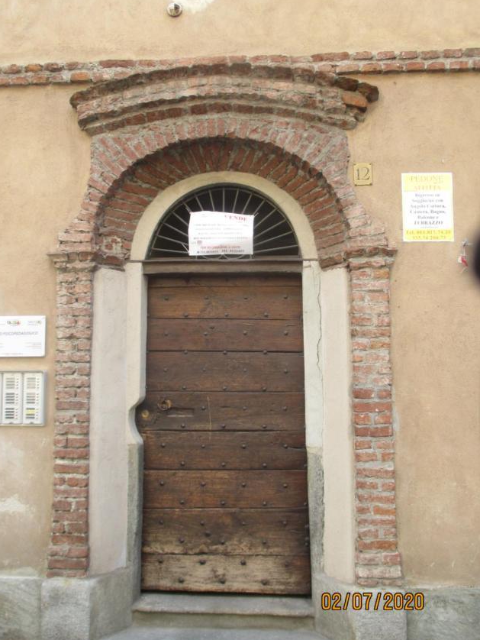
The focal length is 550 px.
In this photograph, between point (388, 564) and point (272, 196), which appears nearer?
point (388, 564)

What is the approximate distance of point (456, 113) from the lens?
13.4 ft

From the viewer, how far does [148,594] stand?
4.18m

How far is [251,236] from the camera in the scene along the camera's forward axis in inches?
170

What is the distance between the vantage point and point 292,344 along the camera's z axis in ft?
14.2

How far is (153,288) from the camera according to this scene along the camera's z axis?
14.6 ft

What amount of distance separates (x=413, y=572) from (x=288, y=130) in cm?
327

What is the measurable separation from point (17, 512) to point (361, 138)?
3.73 metres

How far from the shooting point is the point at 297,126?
4.12 metres

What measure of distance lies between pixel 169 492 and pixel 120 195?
7.68ft

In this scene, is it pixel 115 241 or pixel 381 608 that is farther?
pixel 115 241

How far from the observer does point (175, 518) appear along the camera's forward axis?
13.9 feet

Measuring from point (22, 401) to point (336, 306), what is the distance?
7.93 ft

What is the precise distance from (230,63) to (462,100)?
1.75 m

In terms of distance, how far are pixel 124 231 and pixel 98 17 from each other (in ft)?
5.58

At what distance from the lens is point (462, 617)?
365 cm

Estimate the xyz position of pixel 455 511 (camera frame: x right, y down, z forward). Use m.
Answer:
(1.49, 1.32, 3.79)

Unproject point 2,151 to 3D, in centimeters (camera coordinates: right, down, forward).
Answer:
(-183, -130, 423)

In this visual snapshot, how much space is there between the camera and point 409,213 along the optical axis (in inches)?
158

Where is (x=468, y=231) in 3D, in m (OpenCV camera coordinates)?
(1.66, -0.65, 3.99)
